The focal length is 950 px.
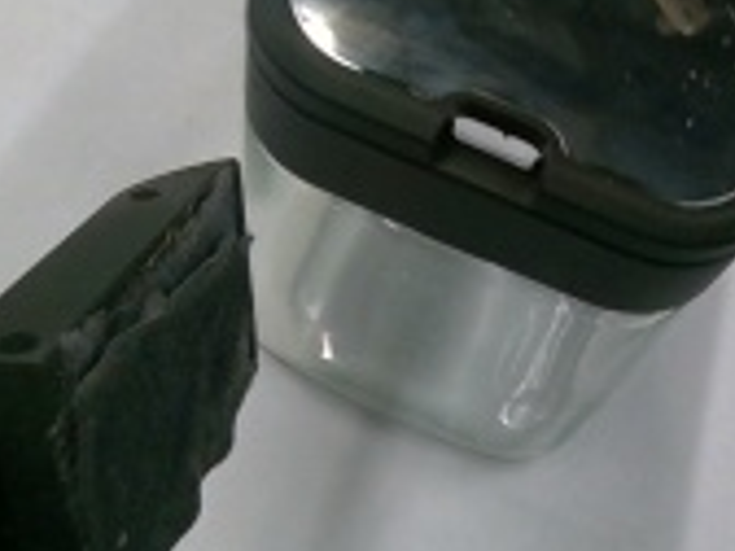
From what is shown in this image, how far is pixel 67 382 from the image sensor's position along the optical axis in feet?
0.229

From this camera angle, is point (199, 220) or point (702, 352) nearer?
point (199, 220)

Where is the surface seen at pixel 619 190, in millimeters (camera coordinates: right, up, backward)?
(31, 10, -112)

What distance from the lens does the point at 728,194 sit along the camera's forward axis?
113 mm

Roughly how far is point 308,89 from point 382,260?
0.036 meters

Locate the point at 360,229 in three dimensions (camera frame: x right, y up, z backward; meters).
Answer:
(0.000, 0.007, -0.140)

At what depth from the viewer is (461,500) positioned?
0.178 metres

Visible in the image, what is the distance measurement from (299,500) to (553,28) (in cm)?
9.7

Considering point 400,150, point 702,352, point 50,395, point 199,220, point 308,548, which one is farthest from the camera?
point 702,352

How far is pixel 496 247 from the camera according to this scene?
122 mm

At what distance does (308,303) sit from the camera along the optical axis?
162 mm

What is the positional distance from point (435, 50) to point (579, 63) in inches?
0.75

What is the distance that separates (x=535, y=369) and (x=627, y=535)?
0.044 meters

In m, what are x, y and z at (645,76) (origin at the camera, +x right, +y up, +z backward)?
(0.037, 0.026, -0.120)

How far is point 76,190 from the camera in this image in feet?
0.661

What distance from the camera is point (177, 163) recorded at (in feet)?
0.682

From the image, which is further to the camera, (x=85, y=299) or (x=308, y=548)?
(x=308, y=548)

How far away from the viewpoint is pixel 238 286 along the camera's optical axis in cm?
9.5

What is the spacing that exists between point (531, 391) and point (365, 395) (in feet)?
0.103

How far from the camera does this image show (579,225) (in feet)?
0.371

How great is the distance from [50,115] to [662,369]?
0.140 m

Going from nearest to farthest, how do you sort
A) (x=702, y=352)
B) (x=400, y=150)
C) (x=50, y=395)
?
(x=50, y=395) → (x=400, y=150) → (x=702, y=352)

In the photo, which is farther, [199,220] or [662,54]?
[662,54]
